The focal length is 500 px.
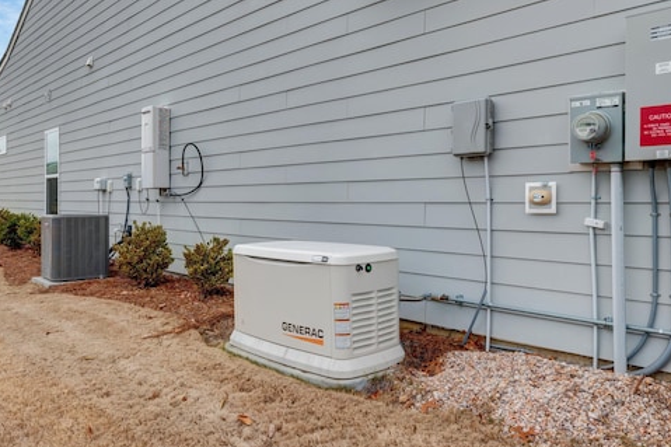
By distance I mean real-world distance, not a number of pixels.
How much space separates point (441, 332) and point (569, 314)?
908mm

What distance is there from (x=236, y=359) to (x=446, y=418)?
1.50 metres

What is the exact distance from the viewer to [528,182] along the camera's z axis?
3.08 m

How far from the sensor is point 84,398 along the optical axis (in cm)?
269

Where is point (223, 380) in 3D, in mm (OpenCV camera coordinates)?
(-665, 924, 2935)

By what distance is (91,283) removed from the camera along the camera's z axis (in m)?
6.00

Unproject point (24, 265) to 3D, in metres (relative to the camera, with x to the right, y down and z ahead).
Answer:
(-4.77, 0.64, 7.40)

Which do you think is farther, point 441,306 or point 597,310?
point 441,306

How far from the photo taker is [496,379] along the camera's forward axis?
2.70m

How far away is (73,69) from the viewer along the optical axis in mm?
8641

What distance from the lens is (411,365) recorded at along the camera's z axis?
10.1ft

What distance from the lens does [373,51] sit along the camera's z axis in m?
3.91

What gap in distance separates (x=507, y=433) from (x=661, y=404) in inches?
28.9

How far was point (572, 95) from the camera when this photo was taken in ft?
9.36

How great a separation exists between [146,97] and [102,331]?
12.6 ft

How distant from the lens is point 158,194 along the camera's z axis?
6.49m

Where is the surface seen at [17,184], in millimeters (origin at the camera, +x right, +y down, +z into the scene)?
(-7414, -914, 11172)

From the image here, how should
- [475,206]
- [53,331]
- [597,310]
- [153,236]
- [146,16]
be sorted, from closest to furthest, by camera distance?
1. [597,310]
2. [475,206]
3. [53,331]
4. [153,236]
5. [146,16]

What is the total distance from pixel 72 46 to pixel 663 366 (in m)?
9.68

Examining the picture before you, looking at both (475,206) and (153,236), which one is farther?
(153,236)

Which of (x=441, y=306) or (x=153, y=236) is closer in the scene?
(x=441, y=306)

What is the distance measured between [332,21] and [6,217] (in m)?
8.82

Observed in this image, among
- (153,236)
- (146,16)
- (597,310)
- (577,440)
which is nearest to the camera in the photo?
(577,440)
